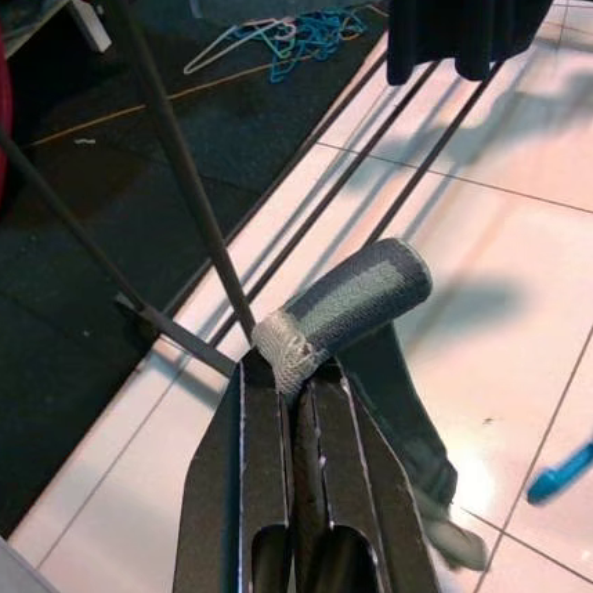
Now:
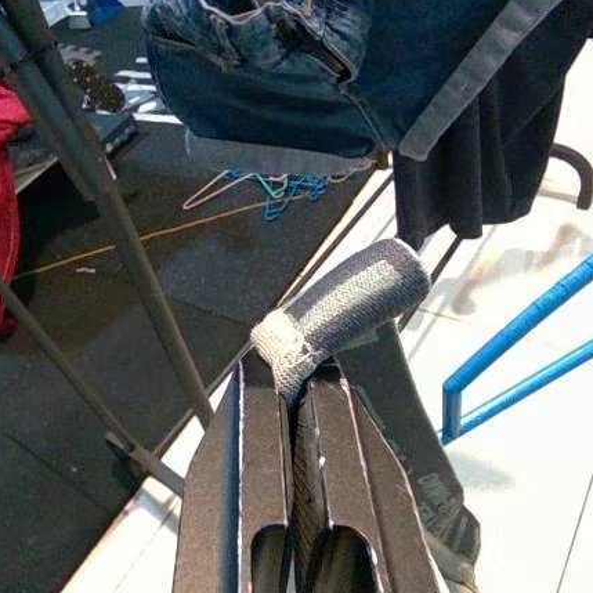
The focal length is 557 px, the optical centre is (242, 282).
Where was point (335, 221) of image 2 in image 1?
[344, 83]
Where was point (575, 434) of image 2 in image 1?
[582, 290]
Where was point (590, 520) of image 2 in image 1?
[589, 368]
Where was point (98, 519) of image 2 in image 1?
[112, 377]
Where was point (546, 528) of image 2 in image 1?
[546, 376]
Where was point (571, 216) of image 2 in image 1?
out of view
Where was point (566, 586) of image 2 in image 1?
[559, 426]
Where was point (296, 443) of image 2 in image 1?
on the gripper
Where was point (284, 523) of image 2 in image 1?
on the gripper
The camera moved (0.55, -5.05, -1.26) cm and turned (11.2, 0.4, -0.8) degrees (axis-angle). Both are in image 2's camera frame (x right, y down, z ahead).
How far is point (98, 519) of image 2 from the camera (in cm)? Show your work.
Same point in image 1: (112, 377)
Lens distortion: small
Corrected for the turn = (112, 377) rotated by (-11.2, -0.4, 0.8) degrees = (98, 493)
Disparity in y = 493 - 519 = -26 px
Pixels from centre = 493 - 282 = 211 px
Depth = (focal length * move down - pixels from centre * move ahead) / disparity = (557 * (-5.05) - 211 * (-1.26)) / (-26) = (-2812.85 - (-265.86)) / (-26) = -2546.99 / (-26) = 98.0 cm
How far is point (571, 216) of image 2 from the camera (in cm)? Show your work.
Same point in image 1: out of view, so can't triangulate
Estimated depth ~ 119.4 cm
